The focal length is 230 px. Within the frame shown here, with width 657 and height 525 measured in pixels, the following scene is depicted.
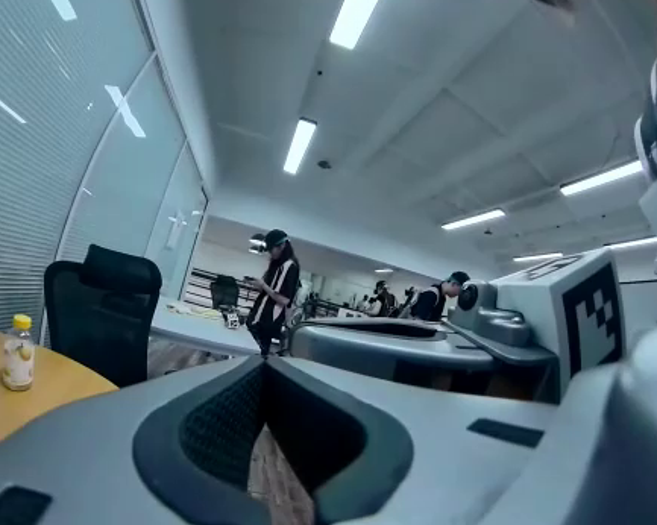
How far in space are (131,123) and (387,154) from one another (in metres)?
3.649

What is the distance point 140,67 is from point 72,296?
1.415 metres

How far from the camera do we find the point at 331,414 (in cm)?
6.9

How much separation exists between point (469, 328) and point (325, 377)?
0.122m

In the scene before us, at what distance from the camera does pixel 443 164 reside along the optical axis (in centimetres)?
370.9

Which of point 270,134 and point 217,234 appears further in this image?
point 217,234

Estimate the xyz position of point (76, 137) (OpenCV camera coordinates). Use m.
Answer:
(-1.138, -0.596, 0.566)

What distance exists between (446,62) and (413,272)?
412.0 centimetres

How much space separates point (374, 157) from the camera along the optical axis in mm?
3802

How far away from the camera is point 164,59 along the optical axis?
3.270 ft

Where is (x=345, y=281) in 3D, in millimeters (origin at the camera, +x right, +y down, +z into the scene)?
(388, 436, 5399)

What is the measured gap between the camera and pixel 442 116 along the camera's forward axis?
9.125ft

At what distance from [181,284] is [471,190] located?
18.121 ft

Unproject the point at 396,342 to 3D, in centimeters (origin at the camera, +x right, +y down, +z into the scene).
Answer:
(3.5, 4.0, 11.7)

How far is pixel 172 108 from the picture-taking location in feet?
4.616

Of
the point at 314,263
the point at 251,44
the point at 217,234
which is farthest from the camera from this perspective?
the point at 314,263

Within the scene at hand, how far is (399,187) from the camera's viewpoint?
4.564 m

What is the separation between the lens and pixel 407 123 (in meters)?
3.019

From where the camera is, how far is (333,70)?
230.5 cm

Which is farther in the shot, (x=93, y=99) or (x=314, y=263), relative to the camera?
(x=314, y=263)

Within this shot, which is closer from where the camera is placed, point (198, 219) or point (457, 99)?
point (457, 99)

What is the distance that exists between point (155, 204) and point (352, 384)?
232.8 centimetres

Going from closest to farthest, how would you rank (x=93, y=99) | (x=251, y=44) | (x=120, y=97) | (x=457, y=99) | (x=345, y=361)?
(x=345, y=361), (x=93, y=99), (x=120, y=97), (x=251, y=44), (x=457, y=99)
